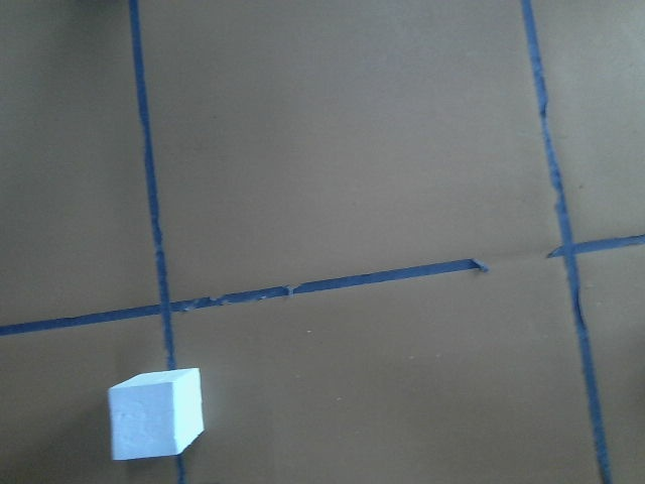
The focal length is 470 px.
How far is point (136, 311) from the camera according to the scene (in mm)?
468

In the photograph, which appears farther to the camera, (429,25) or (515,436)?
(429,25)

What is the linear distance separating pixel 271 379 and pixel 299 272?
0.350 feet

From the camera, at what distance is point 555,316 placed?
1.425 ft

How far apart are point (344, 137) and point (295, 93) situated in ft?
0.222

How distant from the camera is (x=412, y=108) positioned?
0.461 m

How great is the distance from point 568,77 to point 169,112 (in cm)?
39.9

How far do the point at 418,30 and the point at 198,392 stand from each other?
41.8 cm

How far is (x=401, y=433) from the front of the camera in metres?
0.437

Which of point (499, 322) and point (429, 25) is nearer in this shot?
point (499, 322)

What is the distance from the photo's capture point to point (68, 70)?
0.494m

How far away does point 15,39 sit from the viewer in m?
0.502

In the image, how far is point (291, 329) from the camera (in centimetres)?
45.4

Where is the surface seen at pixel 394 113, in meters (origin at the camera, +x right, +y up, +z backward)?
(0.070, 0.126, -0.462)

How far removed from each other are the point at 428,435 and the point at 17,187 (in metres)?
0.485

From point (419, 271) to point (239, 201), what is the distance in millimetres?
191

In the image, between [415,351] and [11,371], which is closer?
[415,351]

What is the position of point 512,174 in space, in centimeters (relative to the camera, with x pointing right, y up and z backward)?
(18.1, 6.3, -44.8)

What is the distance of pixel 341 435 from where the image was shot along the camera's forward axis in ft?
1.449

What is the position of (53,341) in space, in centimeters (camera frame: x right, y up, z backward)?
(-27.4, -10.2, -47.2)

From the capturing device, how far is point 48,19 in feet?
1.642
